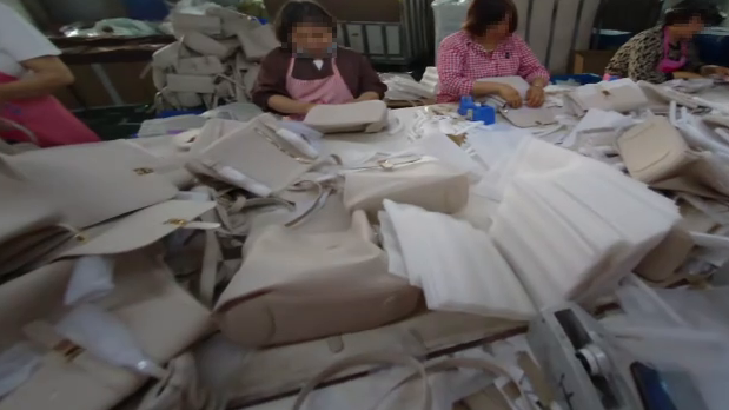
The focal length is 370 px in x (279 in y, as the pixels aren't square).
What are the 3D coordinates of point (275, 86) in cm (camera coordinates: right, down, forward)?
(-36.3, -62.8, 149.6)

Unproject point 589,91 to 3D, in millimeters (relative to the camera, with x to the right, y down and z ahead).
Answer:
(803, -521, 1113)

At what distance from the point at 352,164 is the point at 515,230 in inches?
23.55

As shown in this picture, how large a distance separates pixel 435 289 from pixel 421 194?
1.029ft

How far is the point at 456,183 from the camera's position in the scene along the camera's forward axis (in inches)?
31.73

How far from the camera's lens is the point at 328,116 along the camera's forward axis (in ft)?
4.113

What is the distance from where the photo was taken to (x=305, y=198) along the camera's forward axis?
1.001 m

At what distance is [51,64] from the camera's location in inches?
55.79

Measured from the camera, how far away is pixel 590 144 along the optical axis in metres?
0.911

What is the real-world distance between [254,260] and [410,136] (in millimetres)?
835

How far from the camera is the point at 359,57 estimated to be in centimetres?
146.5

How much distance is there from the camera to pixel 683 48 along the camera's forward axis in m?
1.500

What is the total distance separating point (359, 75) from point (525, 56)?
0.781 m

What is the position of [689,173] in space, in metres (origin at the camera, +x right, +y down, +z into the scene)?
(0.686, -0.069, 0.652)

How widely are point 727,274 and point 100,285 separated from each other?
0.973 metres

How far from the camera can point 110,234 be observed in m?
0.664

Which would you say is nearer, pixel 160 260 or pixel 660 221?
pixel 660 221

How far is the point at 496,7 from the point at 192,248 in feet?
4.517

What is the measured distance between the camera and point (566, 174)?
24.86 inches
